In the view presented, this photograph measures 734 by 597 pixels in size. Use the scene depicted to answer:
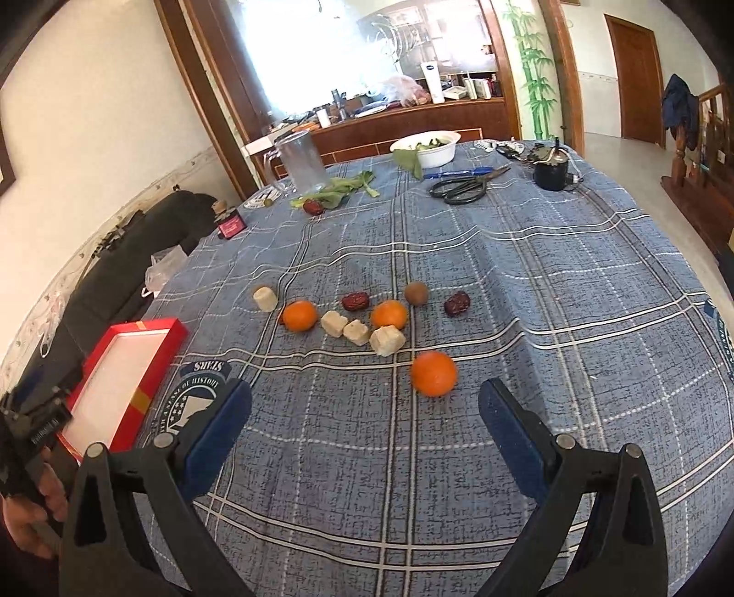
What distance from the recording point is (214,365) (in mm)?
294

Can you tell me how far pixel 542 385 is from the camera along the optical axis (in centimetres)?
15.2

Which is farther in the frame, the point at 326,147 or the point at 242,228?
the point at 326,147

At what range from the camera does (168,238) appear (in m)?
1.115

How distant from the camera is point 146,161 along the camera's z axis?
1093 millimetres

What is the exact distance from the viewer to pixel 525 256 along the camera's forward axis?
27.1 centimetres

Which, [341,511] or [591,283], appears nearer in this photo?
[341,511]

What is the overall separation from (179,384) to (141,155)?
5.216ft

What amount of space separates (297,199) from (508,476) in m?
0.616

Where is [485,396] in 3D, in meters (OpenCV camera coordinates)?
(0.048, 0.037, 0.101)

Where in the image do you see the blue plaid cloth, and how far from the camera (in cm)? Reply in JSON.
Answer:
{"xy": [528, 284], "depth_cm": 24.3}

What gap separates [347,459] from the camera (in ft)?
0.589

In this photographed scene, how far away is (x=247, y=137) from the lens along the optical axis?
3.888 feet

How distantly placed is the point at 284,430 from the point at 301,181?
501mm

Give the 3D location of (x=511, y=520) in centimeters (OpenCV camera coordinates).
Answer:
(8.9, 13.0, 11.5)

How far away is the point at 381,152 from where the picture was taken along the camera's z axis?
974mm

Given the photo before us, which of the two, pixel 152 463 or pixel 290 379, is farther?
pixel 290 379

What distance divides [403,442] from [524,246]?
24.7 centimetres
